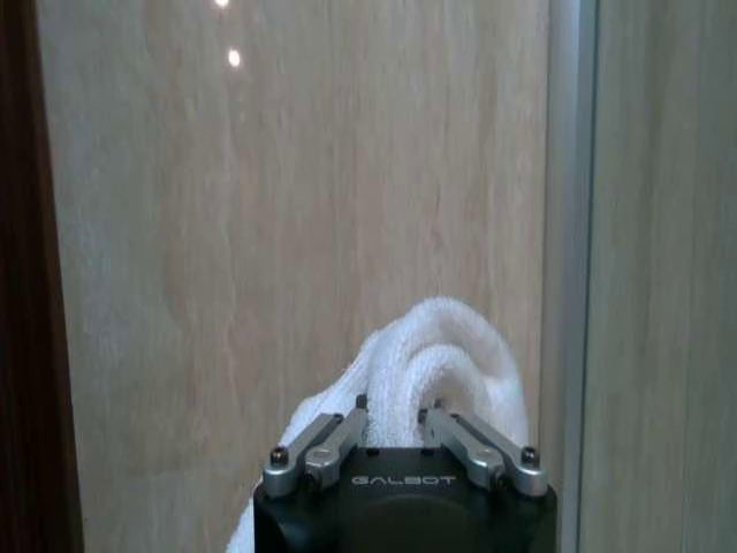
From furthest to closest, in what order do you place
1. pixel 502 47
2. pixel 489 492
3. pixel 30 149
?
pixel 502 47
pixel 30 149
pixel 489 492

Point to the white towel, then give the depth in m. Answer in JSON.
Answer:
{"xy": [432, 358], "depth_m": 0.174}

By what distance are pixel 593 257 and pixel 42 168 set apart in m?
0.520

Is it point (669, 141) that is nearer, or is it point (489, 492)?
point (489, 492)

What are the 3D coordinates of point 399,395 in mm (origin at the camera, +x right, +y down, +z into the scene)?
(12, 38, 168)

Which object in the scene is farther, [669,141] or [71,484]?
[669,141]

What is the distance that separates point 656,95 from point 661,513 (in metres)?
0.368

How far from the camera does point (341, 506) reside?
0.120 meters

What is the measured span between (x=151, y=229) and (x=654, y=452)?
0.567 meters

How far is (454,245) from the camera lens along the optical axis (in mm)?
398

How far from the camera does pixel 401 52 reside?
0.371 metres

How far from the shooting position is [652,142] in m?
0.428

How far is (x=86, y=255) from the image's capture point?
310mm

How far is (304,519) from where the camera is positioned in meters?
0.114

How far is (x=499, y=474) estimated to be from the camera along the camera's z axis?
0.126m

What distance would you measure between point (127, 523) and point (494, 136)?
1.480 ft

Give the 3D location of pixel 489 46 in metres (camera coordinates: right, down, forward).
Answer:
(0.125, -0.188, 0.397)

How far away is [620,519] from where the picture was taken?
0.422 meters
